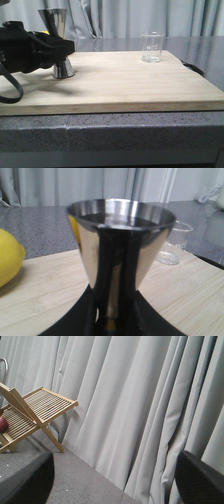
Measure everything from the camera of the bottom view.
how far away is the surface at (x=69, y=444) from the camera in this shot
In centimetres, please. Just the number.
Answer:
107.4
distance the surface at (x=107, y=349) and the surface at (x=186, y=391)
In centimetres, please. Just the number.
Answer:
48.4
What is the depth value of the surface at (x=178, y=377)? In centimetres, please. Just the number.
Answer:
65.0
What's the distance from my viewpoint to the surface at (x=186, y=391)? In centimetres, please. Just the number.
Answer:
64.7
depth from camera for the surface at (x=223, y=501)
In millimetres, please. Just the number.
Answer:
65
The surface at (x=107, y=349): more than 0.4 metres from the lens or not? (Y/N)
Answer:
Y
